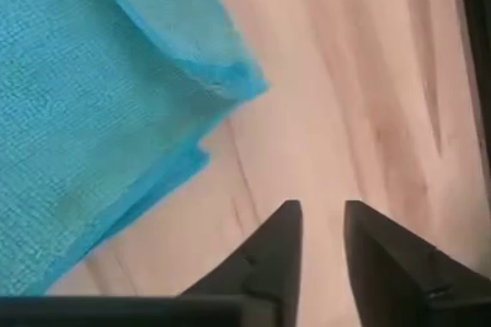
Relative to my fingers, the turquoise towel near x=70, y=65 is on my left.
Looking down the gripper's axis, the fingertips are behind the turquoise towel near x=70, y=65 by 0.045 meters.
